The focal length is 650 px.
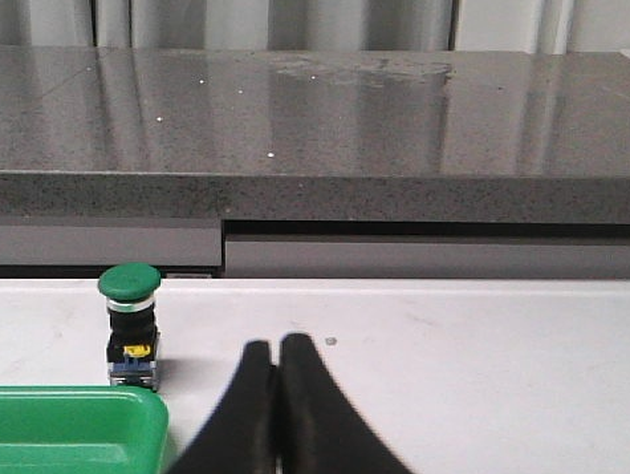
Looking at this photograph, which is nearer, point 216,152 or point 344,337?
point 344,337

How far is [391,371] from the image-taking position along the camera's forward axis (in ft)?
1.500

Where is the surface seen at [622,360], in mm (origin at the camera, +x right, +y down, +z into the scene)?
(216, 86, 485)

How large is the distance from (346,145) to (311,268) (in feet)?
0.397

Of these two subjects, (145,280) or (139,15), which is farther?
(139,15)

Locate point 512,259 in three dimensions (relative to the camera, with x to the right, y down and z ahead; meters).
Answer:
(0.170, 0.019, 0.580)

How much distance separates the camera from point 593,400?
443mm

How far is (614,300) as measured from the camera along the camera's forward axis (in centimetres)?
56.1

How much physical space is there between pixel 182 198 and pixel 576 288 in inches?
13.36

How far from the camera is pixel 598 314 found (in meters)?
0.540

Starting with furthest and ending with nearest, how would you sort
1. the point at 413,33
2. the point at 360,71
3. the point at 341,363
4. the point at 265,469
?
the point at 413,33 → the point at 360,71 → the point at 341,363 → the point at 265,469

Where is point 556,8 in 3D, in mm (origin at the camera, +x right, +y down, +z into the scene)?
(392, -373, 1087)

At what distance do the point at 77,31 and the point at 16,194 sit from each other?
620mm

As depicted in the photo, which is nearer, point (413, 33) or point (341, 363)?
point (341, 363)

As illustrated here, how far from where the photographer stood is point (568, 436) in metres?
0.410

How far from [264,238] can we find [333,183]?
80mm

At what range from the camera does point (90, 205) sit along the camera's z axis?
517mm

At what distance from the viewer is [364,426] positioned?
8.5cm

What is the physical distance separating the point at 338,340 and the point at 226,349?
8.3cm

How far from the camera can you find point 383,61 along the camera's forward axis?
3.322 ft

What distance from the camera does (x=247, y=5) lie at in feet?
3.464

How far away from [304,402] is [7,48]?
42.78 inches

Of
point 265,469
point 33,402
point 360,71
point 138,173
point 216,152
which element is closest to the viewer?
point 265,469
